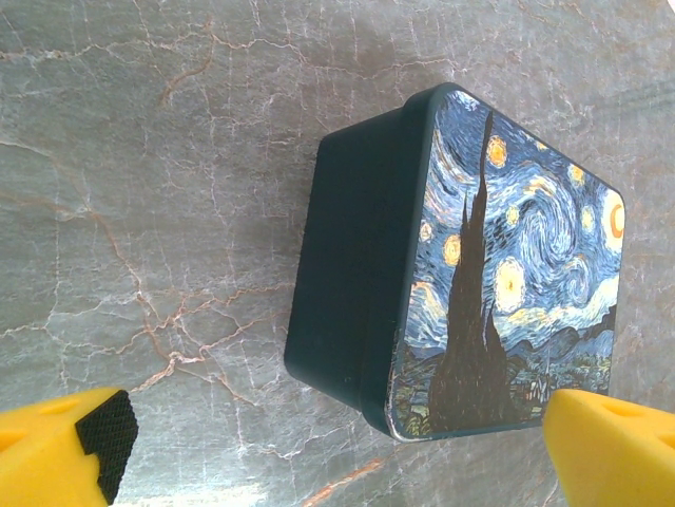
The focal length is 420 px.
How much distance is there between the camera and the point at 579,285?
0.682ft

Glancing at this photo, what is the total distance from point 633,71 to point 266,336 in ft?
1.592

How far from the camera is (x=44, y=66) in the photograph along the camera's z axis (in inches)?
5.49

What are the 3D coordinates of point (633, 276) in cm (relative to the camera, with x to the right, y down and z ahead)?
(32.6, 2.3, 44.4)

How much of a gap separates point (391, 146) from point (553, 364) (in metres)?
0.130

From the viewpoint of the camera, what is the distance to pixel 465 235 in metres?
0.154

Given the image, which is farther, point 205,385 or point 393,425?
point 205,385

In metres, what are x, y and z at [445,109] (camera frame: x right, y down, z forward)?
(0.040, -0.051, 0.146)

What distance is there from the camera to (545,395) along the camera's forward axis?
7.52 inches

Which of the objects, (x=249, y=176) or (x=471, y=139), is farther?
(x=249, y=176)

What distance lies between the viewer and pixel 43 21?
0.139 meters

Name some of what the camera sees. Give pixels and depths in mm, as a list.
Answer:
- box (496,274): 166 mm

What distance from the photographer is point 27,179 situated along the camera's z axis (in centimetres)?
13.7

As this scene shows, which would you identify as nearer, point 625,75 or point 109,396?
point 109,396

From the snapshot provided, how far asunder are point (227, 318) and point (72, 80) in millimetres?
105

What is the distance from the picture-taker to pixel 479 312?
0.526 ft

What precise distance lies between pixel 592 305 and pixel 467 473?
0.143 meters

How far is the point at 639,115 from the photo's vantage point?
447 millimetres
